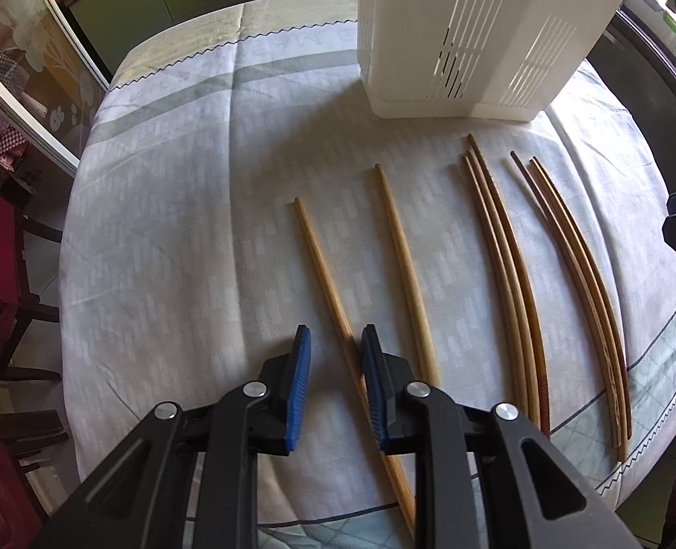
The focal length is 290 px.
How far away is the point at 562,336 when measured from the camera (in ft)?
0.415

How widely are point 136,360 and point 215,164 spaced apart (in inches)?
4.73

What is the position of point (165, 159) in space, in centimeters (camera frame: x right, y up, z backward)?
(-11.1, 7.3, -15.2)

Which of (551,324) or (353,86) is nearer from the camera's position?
(551,324)

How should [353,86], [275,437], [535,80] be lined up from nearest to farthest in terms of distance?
[275,437] < [535,80] < [353,86]

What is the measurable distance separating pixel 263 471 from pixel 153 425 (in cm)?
7.7

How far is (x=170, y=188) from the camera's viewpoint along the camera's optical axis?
147mm

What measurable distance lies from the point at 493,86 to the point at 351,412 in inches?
7.51

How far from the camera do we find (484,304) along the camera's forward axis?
0.431ft

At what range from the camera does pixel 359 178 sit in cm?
14.7

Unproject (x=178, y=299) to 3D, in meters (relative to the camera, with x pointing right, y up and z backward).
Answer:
(-0.081, -0.013, -0.133)

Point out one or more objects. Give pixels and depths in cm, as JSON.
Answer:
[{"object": "desk", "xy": [186, 219], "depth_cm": 14.3}]

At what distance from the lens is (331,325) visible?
0.427 ft

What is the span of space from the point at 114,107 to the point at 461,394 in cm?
33.3

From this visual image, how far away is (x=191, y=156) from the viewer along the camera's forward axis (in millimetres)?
152

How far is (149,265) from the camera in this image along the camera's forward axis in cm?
13.7

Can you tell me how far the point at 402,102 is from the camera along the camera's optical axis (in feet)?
0.467

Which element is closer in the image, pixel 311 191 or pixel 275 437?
pixel 275 437
